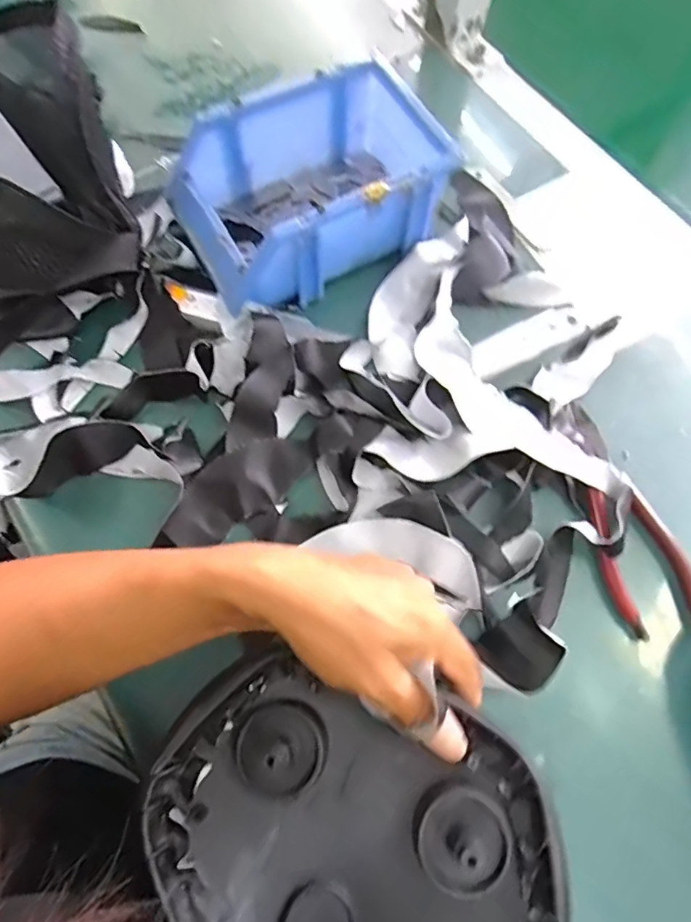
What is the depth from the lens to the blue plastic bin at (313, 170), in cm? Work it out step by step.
Edge pixels: (192, 243), (431, 113)
Actual size across the view ≈ 19.1 cm
Apparent size = √((431 - 192)² + (243 - 113)²) = 272 px
Focal length ≈ 550 px
Depth = focal length · actual size / apparent size = 550 · 19.1 / 272 = 38.6 cm
